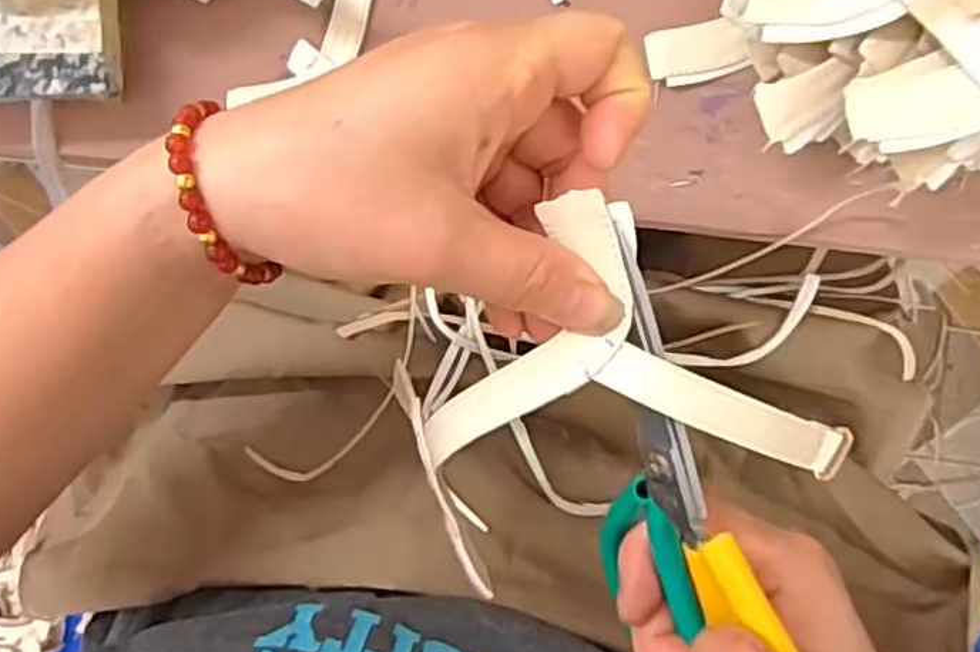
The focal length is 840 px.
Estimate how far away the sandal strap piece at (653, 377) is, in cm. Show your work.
Opposite edges: (425, 425), (852, 436)
Real size ≈ 12.2 cm
Size in the image = √((852 − 425)² + (436 − 425)²) = 427 px
Distance = focal length × real size ÷ size in the image = 840 × 12.2 ÷ 427 = 24.0 cm
